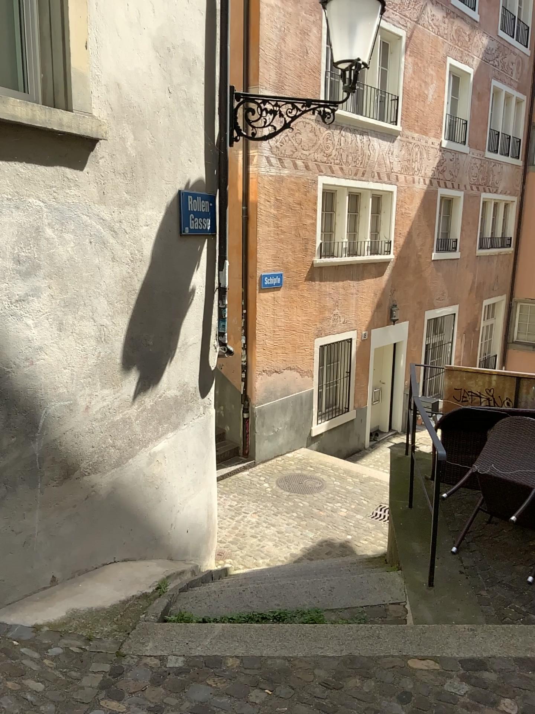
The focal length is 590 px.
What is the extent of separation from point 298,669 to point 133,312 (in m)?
2.26

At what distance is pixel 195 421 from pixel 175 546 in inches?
37.8

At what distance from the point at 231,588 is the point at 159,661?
1.04 meters

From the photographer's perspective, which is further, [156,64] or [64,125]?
[156,64]

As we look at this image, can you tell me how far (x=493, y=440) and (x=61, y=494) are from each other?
2823 mm

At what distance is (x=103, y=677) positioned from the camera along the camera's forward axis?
2.58 meters

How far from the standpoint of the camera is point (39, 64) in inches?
119

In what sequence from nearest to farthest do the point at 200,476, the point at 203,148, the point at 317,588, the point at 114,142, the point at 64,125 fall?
the point at 64,125 < the point at 114,142 < the point at 317,588 < the point at 203,148 < the point at 200,476

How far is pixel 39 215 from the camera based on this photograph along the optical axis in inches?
116

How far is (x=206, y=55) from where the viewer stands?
4.35 metres

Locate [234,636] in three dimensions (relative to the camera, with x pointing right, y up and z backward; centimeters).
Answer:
(-17, -141, -297)

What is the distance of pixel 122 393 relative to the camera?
3.79 metres

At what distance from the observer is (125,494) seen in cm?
394

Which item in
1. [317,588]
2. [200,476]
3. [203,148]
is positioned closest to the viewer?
[317,588]

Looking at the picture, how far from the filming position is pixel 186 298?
434 centimetres

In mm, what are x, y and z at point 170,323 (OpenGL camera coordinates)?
(-693, 220, -4168)

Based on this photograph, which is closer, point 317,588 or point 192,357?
point 317,588

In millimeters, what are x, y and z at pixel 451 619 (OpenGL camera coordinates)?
(989, -1429, -3213)

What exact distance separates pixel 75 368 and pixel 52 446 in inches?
17.5

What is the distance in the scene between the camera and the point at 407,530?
4.38 meters

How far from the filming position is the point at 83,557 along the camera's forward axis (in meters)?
3.61

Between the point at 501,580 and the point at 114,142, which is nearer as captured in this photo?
the point at 114,142

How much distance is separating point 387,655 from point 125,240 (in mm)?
2688
